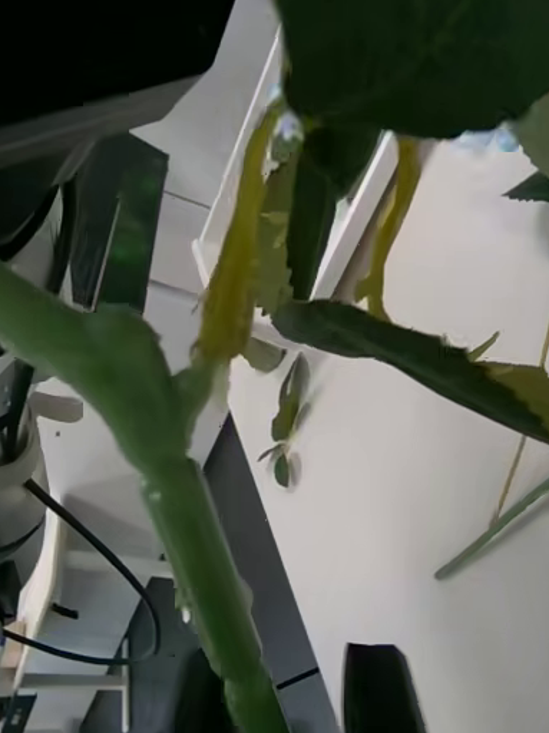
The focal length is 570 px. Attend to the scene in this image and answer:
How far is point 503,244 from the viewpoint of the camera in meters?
0.417

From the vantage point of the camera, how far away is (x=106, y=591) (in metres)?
3.302

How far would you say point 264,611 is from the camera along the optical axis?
220.1cm

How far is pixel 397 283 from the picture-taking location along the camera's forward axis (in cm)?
53.1

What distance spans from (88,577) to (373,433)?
3147mm

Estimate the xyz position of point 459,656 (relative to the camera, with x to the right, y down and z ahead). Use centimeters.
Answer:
(12.0, 18.8, 35.6)

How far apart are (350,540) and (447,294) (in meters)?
0.229

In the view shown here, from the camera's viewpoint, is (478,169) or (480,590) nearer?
(480,590)

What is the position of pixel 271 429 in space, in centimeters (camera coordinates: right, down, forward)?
(-0.3, 7.8, 69.4)

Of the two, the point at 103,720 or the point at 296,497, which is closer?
the point at 296,497

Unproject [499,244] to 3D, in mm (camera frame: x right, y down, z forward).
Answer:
(168, -91, 420)

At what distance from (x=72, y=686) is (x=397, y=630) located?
3887mm

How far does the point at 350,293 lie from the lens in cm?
60.5

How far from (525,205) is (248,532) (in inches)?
89.85

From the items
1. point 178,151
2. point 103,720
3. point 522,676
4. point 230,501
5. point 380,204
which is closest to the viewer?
point 522,676

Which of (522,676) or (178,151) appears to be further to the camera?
(178,151)

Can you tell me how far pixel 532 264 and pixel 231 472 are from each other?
2.547 metres

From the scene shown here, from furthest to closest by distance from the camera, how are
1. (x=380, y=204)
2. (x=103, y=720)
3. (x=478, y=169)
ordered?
1. (x=103, y=720)
2. (x=380, y=204)
3. (x=478, y=169)

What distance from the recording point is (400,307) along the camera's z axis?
0.516m

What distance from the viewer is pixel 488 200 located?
445 millimetres

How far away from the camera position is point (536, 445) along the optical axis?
34.5cm

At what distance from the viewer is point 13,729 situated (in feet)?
12.068

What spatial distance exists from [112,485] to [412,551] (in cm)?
267.9
